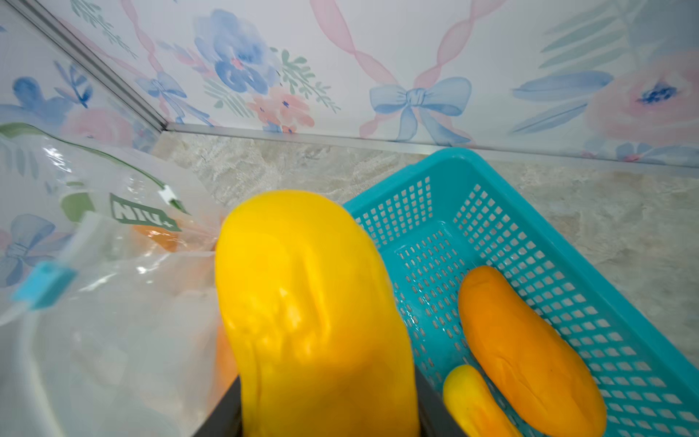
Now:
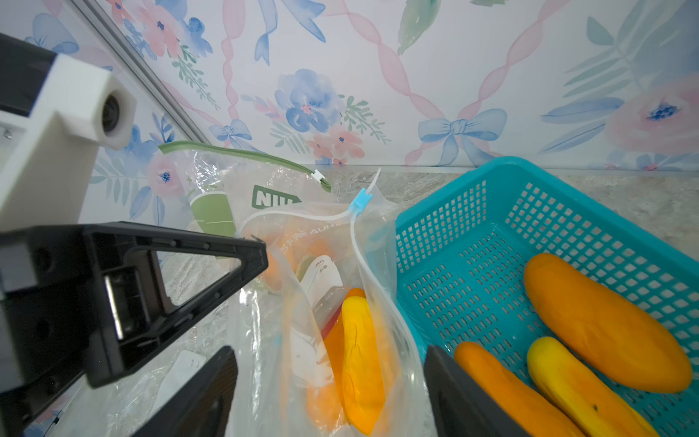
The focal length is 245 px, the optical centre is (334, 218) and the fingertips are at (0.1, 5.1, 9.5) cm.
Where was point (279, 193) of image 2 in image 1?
[140, 206]
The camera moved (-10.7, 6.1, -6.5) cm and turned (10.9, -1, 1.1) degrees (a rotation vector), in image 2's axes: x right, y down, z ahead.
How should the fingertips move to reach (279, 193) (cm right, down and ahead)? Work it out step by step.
Same point in image 1: (140, 206)
Lens distortion: small
With the camera's turn undone = (140, 206) rotated by (-10.9, 1, -1.1) degrees = (145, 256)
Shift in x = 145 - 279 = -134 px
Pixels from centre = 145 - 334 = -189 px
Depth = (focal length · move right - pixels from centre · move ahead) / shift = (245 · (-10.7) - (-189) · (-6.5)) / (-134) = (-2621.5 - 1228.5) / (-134) = -3850 / (-134) = 28.7 cm
Right of the camera = (x - centre x) · depth / focal length = (279 - 334) · 28.7 / 245 = -6.4 cm
Down from the camera = (y - centre y) · depth / focal length = (193 - 218) · 28.7 / 245 = -2.9 cm
From the fingertips = (right, down, depth) - fingertips = (-6.4, -2.9, 28.7) - (0.1, 5.1, 9.5) = (-6.5, -8.0, 19.2) cm
Between the fingers? no
